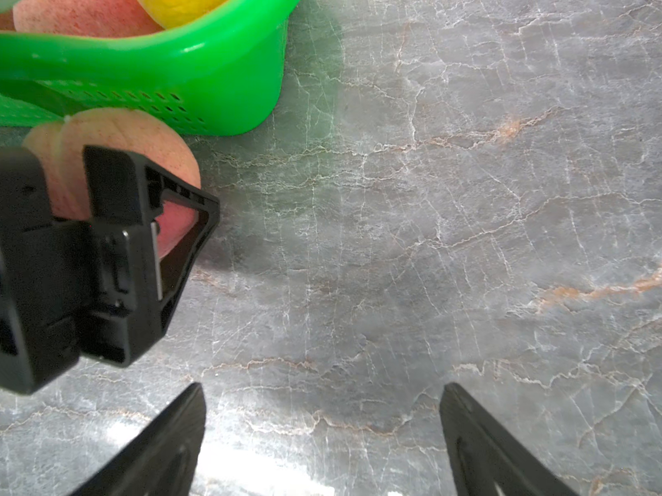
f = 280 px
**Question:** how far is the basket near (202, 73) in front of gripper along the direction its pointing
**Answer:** 4.7 centimeters

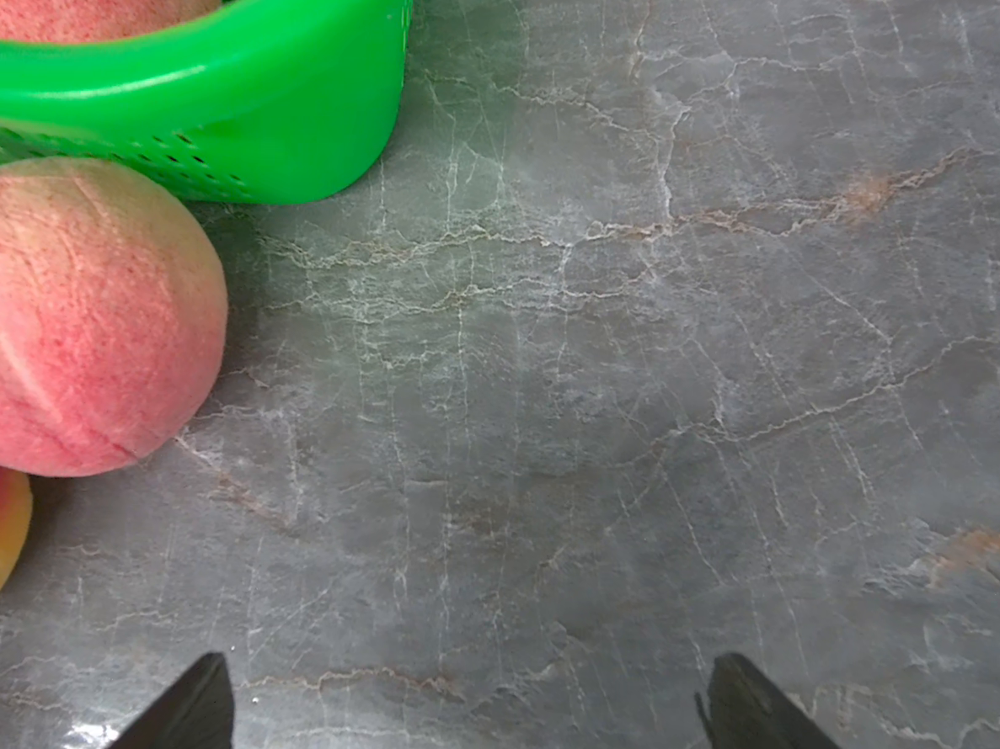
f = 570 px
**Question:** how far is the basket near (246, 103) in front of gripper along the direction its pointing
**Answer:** 4.0 centimeters

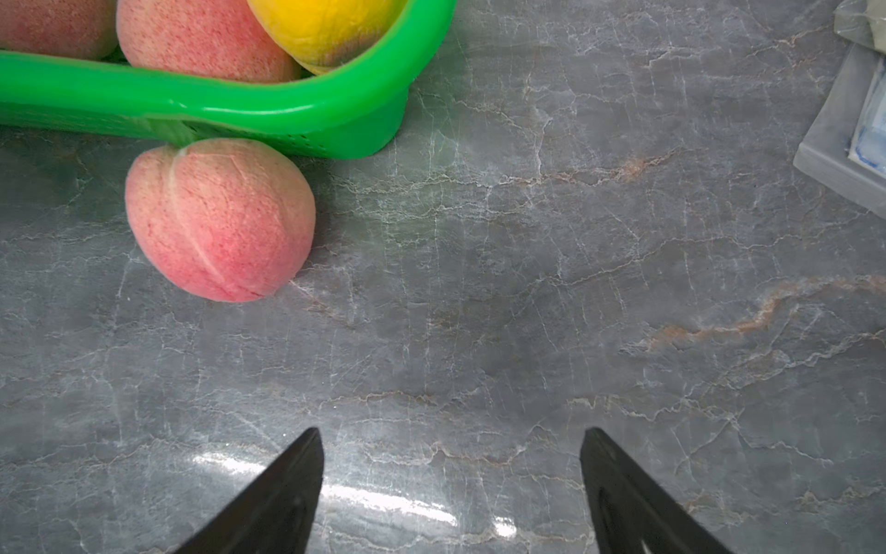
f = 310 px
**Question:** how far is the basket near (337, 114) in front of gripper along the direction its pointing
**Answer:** 5.2 centimeters

